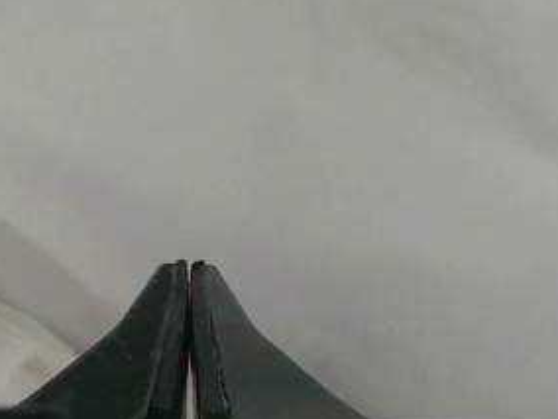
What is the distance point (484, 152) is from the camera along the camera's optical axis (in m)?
0.21

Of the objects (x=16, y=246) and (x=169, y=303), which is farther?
(x=16, y=246)

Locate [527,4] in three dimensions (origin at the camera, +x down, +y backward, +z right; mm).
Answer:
(-56, -219, 68)

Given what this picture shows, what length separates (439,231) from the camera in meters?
0.21

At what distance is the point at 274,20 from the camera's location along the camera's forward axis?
0.739ft

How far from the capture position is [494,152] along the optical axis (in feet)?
0.69

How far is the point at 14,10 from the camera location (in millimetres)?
235

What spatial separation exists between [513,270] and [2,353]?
138mm

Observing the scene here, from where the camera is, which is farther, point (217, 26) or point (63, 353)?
point (217, 26)

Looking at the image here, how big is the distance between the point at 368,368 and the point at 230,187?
0.197 ft

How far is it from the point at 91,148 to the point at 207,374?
5.57 inches

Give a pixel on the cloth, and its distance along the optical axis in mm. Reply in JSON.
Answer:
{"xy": [336, 42], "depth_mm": 222}

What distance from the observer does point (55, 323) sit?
0.21 m

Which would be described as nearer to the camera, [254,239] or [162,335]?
[162,335]

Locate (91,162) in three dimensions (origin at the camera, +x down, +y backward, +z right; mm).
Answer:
(-14, -220, -55)

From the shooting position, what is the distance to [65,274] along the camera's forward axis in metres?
0.21

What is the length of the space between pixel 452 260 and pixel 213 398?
13.0 cm

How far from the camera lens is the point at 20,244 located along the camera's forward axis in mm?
216
